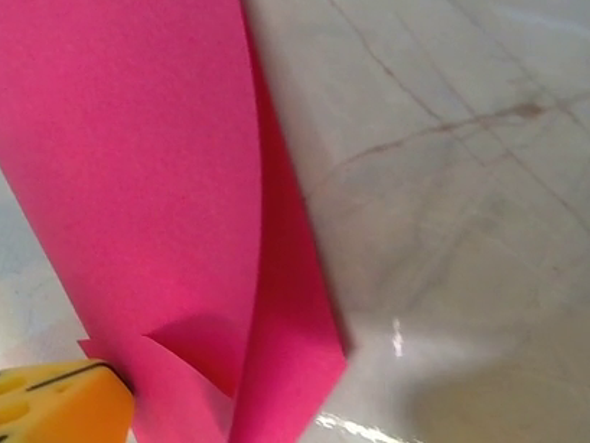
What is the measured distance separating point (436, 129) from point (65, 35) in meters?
0.073

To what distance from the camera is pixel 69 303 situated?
6.27 inches

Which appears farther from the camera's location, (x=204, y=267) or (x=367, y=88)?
(x=204, y=267)

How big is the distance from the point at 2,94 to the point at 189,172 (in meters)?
0.062

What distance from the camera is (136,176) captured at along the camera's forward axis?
0.360 ft

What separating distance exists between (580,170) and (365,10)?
3.0cm

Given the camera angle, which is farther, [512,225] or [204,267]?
[204,267]

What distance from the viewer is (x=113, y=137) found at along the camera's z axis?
4.30 inches

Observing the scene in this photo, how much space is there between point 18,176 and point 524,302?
4.88 inches

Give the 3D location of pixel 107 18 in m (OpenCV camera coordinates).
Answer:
(-0.032, -0.035, 0.097)

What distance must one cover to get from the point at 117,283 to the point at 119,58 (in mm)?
55

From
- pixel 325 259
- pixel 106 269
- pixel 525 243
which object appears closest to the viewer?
pixel 525 243

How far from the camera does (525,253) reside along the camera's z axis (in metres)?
0.070

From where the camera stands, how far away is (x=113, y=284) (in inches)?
5.21

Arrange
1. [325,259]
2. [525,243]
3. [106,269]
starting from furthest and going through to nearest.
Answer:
[106,269], [325,259], [525,243]

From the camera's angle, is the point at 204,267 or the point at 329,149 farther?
the point at 204,267

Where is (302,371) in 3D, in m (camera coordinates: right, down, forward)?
(0.001, 0.027, 0.102)

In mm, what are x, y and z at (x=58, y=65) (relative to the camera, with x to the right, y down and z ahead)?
(-47, -31, 111)

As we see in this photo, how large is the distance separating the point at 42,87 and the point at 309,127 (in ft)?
0.220

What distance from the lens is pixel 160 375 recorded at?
135 millimetres

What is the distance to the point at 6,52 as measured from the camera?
0.396ft

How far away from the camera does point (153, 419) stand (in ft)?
0.487

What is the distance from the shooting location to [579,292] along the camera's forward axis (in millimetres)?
68
